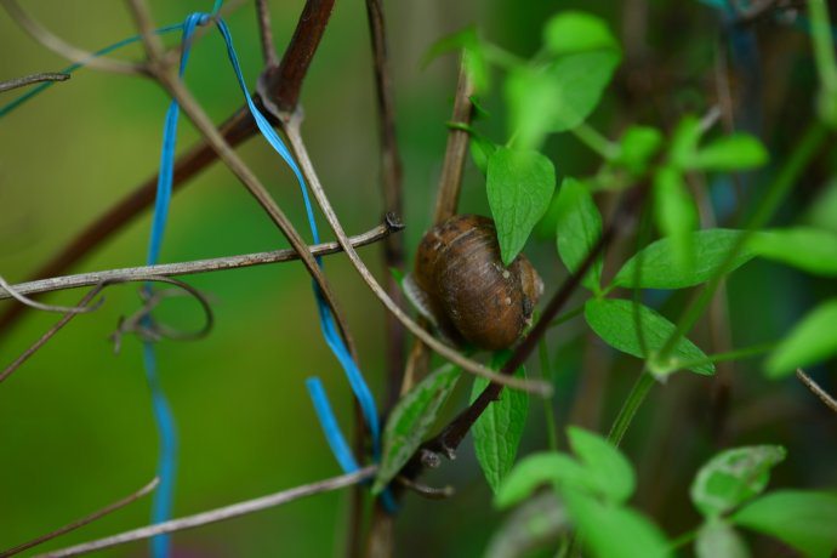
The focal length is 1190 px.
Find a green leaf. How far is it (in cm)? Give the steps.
Position in the image: (673, 274)
Edges: (613, 282), (747, 246)
Size in the image = √((747 − 613)² + (282 − 246)²) = 139 px
True size ≈ 3.0 cm
Depth = focal length × true size / size in the image = 1190 × 3.0 / 139 = 25.7 cm
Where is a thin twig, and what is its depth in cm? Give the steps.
Position in the image: (444, 203)
Edges: (405, 392), (463, 64)
Size in the image = √((463 − 405)² + (392 − 64)²) = 333 px
True size ≈ 8.2 cm
Depth = focal length × true size / size in the image = 1190 × 8.2 / 333 = 29.3 cm
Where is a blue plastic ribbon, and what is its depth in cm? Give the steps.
Position in the image: (312, 223)
Edges: (221, 20), (377, 453)
Size in the image = √((377 − 221)² + (453 − 20)²) = 460 px
True size ≈ 11.2 cm
Depth = focal length × true size / size in the image = 1190 × 11.2 / 460 = 29.0 cm
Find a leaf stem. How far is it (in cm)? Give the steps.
Position in the image: (547, 402)
Edges: (553, 322), (553, 450)
Size in the image = 450 − 322 = 128 px
True size ≈ 2.9 cm
Depth = focal length × true size / size in the image = 1190 × 2.9 / 128 = 27.0 cm
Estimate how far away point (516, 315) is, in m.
0.269
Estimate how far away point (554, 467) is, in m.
0.216
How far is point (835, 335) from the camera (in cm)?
19.8
